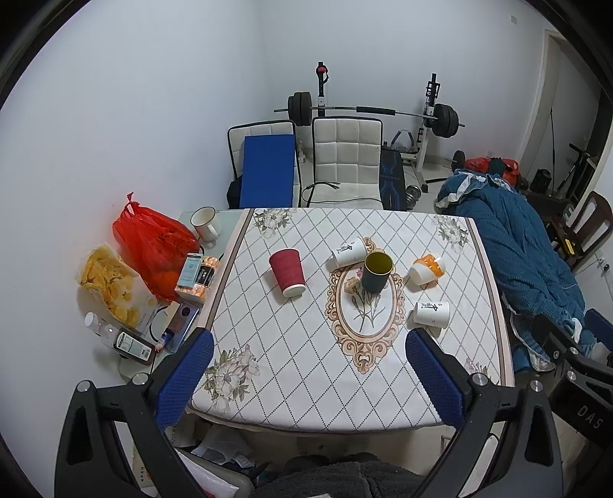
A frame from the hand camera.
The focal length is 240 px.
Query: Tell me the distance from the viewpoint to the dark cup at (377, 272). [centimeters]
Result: I'd say 59.2 centimeters.
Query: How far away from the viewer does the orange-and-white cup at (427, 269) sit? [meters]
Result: Somewhere near 0.585 meters.
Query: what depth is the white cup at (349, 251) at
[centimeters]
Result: About 64.6 centimeters from the camera.
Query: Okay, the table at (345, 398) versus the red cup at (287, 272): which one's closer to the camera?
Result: The table is the nearer one.
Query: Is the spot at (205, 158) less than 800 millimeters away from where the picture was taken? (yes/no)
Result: no
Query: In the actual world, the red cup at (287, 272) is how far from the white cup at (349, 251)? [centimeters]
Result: They're about 17.9 centimeters apart.
